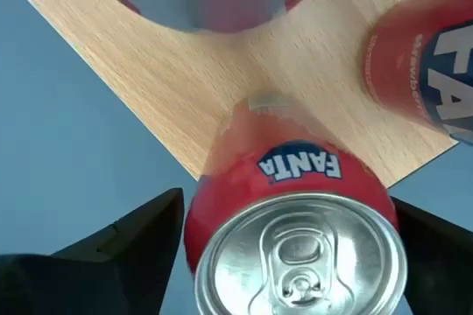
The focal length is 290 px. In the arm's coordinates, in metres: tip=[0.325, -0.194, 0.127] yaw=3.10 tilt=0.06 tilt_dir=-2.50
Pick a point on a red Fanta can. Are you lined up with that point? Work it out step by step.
Red Fanta can: at (298, 236)
Going straight down, the gripper lands at: (284, 207)
Offset right in the picture ≈ -0.002 m
Offset up in the picture ≈ 0.011 m (as if seen from straight overhead; perspective puts the point's pixel below the landing spot)
Picture right, in the arm's axes = (cos(yaw), sin(yaw)) = (cos(3.10), sin(3.10)) = (-0.999, 0.042)
Picture up, in the arm's axes = (-sin(yaw), cos(yaw)) = (-0.042, -0.999)
Move = offset right × picture right + offset up × picture up = -0.002 × (-0.999, 0.042) + 0.011 × (-0.042, -0.999) = (0.002, -0.011) m
Target = tip + move = (0.325, -0.194) + (0.002, -0.011) = (0.327, -0.205) m
Length of the move = √(0.002² + (-0.011)²) = 0.011 m
Lined up (within 0.02 m)? 0.011 < 0.02, so yes
